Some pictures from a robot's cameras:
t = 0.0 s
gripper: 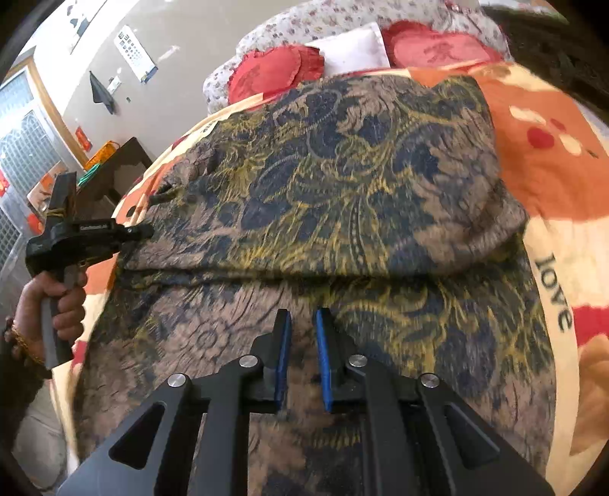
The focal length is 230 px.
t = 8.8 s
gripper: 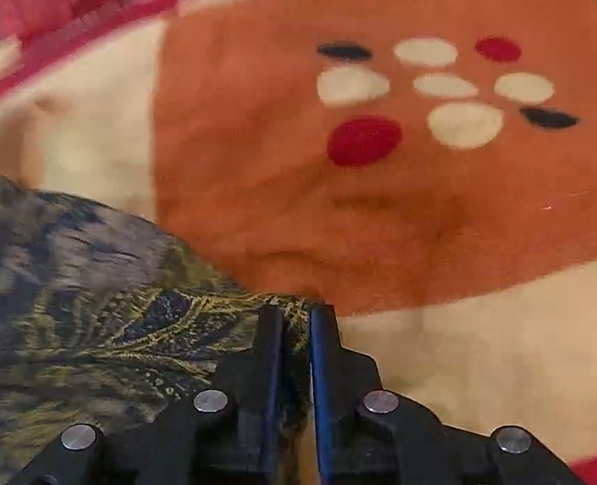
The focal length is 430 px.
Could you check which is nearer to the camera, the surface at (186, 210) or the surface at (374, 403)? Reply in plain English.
Between the surface at (374, 403) and the surface at (186, 210), the nearer to the camera turns out to be the surface at (374, 403).
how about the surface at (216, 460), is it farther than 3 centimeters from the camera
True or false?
True
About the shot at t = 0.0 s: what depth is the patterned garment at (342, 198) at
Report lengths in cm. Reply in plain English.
The z-distance from the camera to the patterned garment at (342, 198) is 14.7 centimeters.
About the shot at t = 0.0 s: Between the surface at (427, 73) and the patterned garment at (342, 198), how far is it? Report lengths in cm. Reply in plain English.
The actual distance between the patterned garment at (342, 198) and the surface at (427, 73) is close to 21.8 centimeters.
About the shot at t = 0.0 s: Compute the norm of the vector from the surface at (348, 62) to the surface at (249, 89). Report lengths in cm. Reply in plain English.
Straight-line distance, the surface at (348, 62) to the surface at (249, 89): 32.8 centimeters.
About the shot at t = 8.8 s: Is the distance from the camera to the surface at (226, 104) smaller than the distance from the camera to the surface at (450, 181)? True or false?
False
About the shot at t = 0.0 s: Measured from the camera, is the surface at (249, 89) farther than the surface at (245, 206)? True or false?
True
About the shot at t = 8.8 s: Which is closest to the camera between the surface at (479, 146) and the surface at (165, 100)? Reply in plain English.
Of the surface at (165, 100) and the surface at (479, 146), the one nearer the lens is the surface at (479, 146).
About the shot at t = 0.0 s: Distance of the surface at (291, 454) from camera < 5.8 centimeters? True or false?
False
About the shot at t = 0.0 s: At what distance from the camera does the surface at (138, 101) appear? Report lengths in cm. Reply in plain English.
Judging by eye, the surface at (138, 101) is 105.6 centimeters from the camera.
